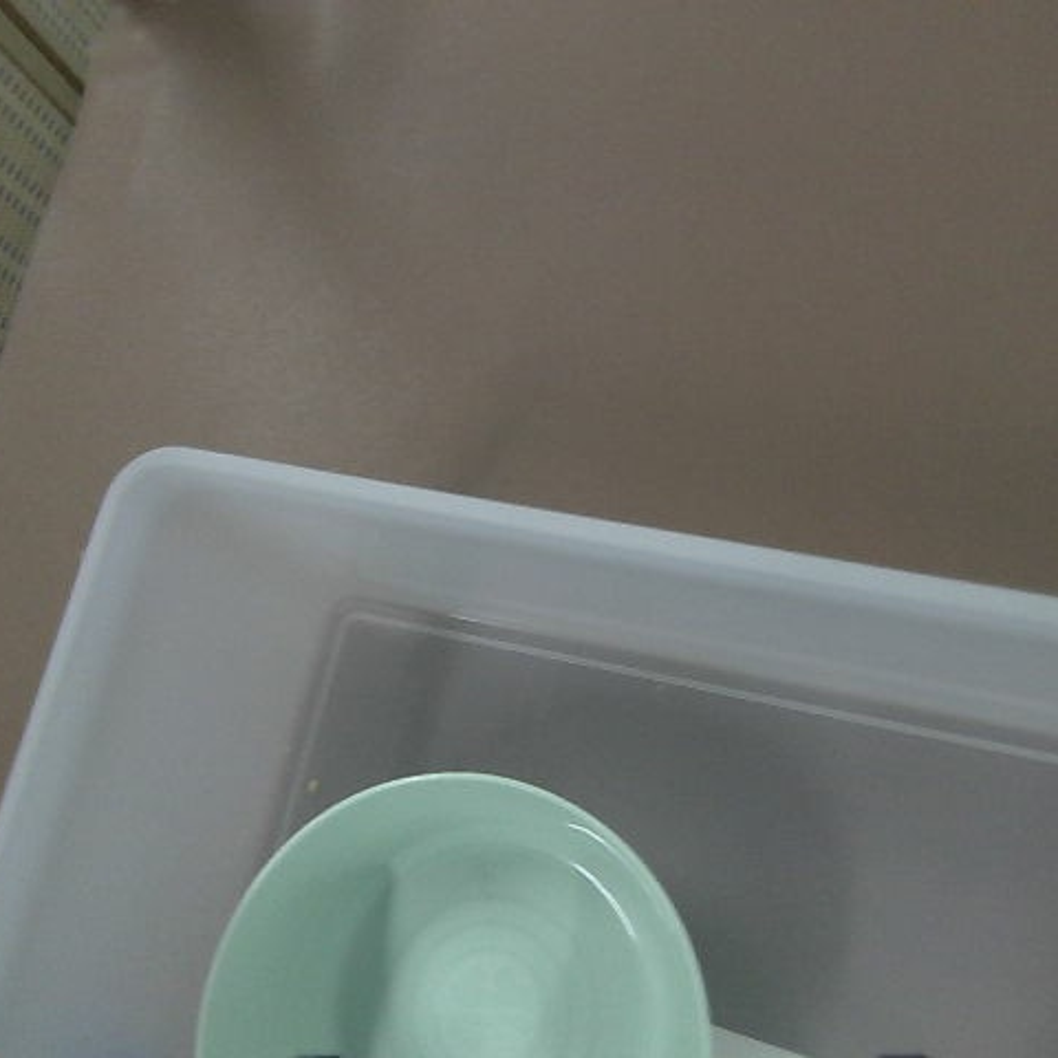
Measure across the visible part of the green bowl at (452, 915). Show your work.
Physical size ≈ 10.4 cm
Edge pixels: (234, 915), (675, 915)
Apparent size = 675 − 234 = 441 px
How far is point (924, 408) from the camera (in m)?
0.29
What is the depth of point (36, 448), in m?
0.35
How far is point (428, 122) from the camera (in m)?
0.36
